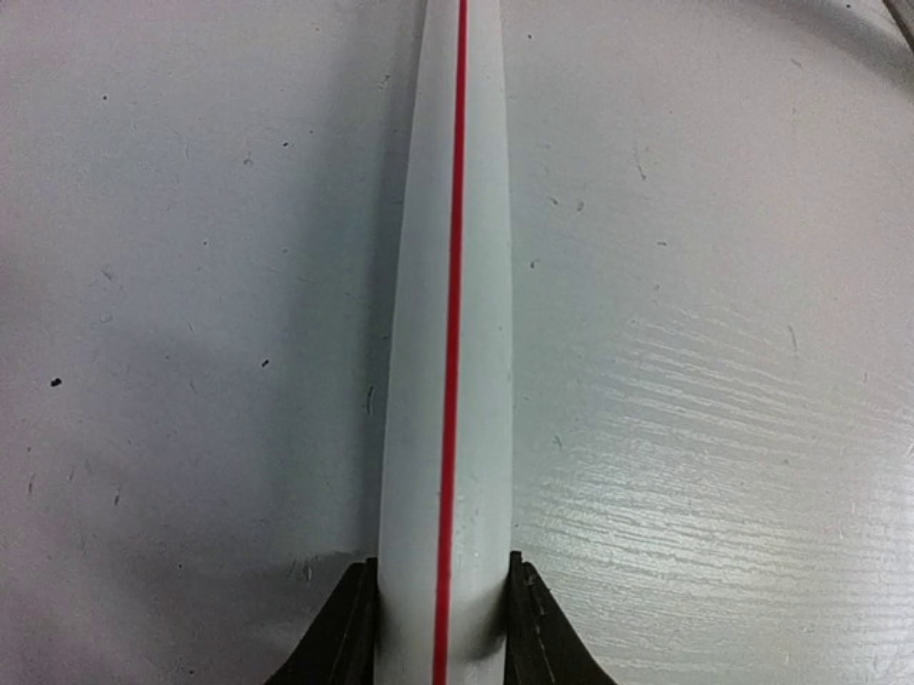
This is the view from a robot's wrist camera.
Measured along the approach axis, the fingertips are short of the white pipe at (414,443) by 2.0 cm.
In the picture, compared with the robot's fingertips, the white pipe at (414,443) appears higher.
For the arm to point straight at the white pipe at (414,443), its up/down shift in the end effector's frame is 2.2 cm up.
